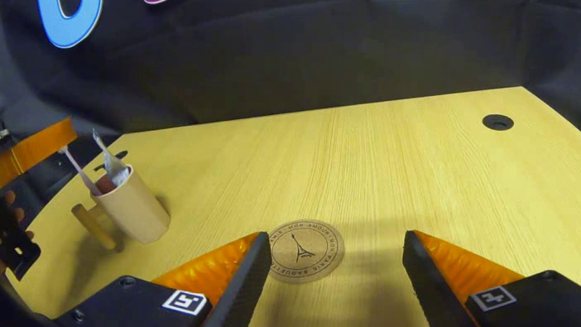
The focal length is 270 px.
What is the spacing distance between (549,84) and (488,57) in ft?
0.608

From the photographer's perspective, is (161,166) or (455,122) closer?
(455,122)

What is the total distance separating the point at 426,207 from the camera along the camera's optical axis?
0.867 ft

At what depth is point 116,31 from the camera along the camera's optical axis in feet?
1.360

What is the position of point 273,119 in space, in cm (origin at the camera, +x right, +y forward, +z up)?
(-3.7, 56.4, 10.5)

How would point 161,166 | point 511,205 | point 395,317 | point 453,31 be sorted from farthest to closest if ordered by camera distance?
point 161,166 → point 453,31 → point 511,205 → point 395,317

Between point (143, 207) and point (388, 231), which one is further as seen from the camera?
point (143, 207)

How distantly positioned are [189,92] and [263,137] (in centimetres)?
21.5

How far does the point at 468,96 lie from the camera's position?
417 mm

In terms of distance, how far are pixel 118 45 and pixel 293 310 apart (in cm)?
62.1

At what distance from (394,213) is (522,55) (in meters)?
0.446

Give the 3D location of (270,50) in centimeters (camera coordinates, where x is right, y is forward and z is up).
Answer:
(-4.1, 43.1, 22.2)

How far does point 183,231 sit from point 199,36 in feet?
1.224

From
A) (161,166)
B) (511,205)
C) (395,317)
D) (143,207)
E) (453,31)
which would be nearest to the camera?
(395,317)

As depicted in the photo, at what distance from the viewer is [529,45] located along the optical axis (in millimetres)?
304

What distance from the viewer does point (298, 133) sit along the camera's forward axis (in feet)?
1.597

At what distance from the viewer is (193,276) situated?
110 millimetres

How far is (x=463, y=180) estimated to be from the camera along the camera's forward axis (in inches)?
10.73

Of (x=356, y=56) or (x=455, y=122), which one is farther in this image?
(x=356, y=56)

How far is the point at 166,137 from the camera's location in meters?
0.633

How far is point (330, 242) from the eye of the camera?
26.9 centimetres

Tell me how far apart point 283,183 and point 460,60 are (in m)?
0.399

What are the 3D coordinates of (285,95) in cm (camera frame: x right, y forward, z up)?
(-1.3, 51.9, 15.3)
